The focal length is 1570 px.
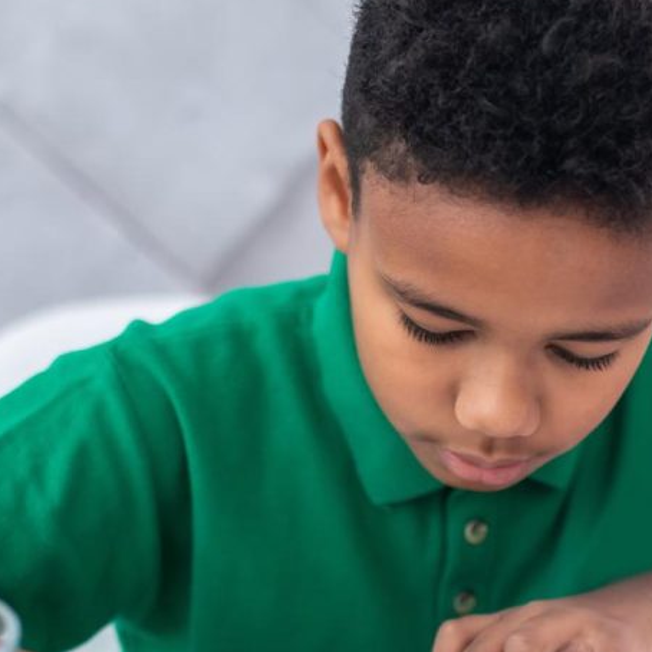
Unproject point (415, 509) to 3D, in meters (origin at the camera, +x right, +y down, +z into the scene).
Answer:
(0.04, 0.09, 0.76)

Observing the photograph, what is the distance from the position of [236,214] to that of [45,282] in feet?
0.55

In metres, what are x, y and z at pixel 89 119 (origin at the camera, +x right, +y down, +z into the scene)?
(-0.19, -0.16, 1.30)

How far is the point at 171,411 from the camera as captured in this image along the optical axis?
0.73 m

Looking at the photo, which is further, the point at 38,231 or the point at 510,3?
the point at 38,231

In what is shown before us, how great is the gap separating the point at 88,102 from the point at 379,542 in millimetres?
634

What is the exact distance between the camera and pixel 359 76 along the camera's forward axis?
2.12ft

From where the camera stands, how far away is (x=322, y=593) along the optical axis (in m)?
0.77

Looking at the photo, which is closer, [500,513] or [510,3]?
[510,3]

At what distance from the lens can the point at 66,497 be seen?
67 centimetres

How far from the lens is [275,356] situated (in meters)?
0.76

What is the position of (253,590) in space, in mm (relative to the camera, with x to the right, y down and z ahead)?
(-35, 129, 758)

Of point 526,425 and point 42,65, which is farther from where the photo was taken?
point 42,65

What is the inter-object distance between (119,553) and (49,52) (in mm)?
655

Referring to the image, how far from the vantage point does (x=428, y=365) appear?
0.63 meters

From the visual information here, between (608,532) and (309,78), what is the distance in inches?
24.7

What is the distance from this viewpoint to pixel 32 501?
2.18 feet

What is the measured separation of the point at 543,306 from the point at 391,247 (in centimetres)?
7

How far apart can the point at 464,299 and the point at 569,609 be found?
0.14 m

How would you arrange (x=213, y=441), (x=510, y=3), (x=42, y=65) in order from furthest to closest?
(x=42, y=65) > (x=213, y=441) > (x=510, y=3)

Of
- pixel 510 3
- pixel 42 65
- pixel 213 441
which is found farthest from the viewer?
pixel 42 65

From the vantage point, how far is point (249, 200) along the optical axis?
4.40ft

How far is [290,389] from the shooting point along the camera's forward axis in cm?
75
